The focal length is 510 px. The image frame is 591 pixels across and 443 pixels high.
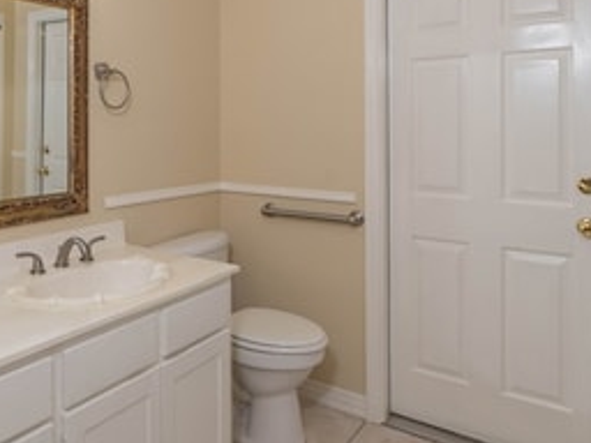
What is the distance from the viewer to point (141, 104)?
210 centimetres

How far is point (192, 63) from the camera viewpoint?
2344 millimetres

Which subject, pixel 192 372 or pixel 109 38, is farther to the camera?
pixel 109 38

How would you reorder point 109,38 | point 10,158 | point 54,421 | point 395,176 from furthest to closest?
point 395,176
point 109,38
point 10,158
point 54,421

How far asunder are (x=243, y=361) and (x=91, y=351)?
34.3 inches

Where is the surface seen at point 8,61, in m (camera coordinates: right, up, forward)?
(-0.98, 0.54, 1.57)

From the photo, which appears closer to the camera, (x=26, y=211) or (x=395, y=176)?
(x=26, y=211)

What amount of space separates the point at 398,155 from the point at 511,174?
0.44 m

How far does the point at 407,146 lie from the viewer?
2.24m

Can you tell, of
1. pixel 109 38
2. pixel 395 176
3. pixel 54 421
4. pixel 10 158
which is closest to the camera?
pixel 54 421

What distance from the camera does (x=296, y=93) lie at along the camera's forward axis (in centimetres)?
237

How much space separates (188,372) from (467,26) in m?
1.65

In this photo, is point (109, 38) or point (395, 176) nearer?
point (109, 38)

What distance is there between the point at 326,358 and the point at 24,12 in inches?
75.9

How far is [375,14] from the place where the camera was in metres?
2.15

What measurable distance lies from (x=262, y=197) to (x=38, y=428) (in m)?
1.55

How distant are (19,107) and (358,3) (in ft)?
4.74

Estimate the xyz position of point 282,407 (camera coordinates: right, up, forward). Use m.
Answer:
(-0.08, -0.72, 2.17)

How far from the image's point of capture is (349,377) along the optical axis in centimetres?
246

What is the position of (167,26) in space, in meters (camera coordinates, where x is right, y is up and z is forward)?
(-0.59, 0.89, 2.18)

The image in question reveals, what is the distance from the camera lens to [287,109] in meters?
2.40

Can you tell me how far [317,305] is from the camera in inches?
97.7

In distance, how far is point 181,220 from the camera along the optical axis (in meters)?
2.38
